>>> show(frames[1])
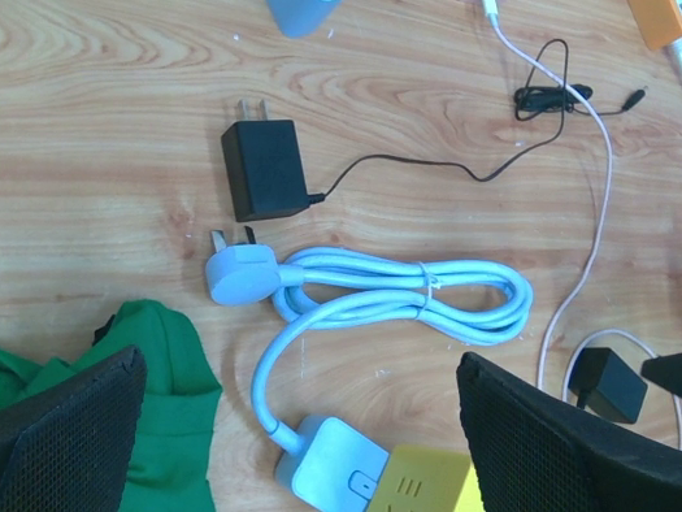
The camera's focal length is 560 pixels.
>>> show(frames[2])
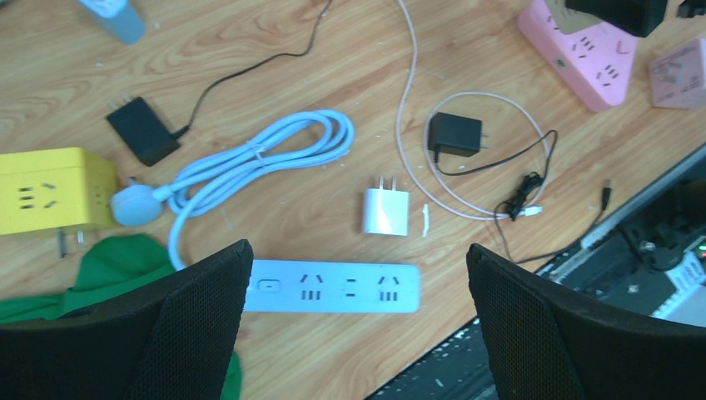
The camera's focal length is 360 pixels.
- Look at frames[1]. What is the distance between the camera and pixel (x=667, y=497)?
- Pixel (x=667, y=497) has a depth from the camera of 6.3 centimeters.
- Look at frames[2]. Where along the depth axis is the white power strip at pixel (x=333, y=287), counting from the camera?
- The photo places the white power strip at pixel (x=333, y=287) at a depth of 31.7 centimeters.
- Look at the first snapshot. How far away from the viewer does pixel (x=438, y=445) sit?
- Pixel (x=438, y=445) sits 34.9 centimeters from the camera.
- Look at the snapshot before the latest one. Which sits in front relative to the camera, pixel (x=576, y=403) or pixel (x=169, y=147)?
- Comparing pixel (x=576, y=403) and pixel (x=169, y=147), the smaller distance from the camera belongs to pixel (x=169, y=147).
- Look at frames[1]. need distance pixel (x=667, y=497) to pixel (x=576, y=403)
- The estimated distance from pixel (x=576, y=403) to pixel (x=667, y=497) is 38.0 centimeters.
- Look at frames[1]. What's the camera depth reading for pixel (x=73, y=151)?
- In camera coordinates, pixel (x=73, y=151) has a depth of 26.6 centimeters.
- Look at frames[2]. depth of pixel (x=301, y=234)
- The range from the camera to pixel (x=301, y=234) is 34.5 centimeters.
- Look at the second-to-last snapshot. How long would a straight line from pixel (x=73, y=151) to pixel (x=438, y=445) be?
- Straight-line distance, pixel (x=73, y=151) to pixel (x=438, y=445): 26.8 centimeters.
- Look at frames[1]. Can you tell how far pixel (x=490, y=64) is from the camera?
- The distance from the camera to pixel (x=490, y=64) is 42.3 centimeters.
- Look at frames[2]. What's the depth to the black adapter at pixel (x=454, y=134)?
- The distance from the camera to the black adapter at pixel (x=454, y=134) comes out to 36.0 centimeters.
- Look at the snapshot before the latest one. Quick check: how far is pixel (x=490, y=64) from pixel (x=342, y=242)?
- A string stretched from pixel (x=490, y=64) to pixel (x=342, y=242) would measure 19.1 centimeters.
